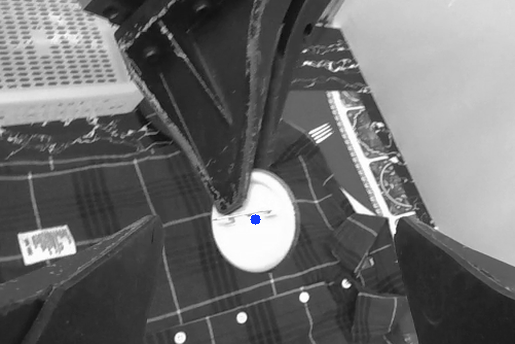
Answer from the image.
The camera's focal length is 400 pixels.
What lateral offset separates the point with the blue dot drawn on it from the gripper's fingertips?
0.9 cm to the left.
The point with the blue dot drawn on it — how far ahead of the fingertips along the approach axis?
1.1 cm.
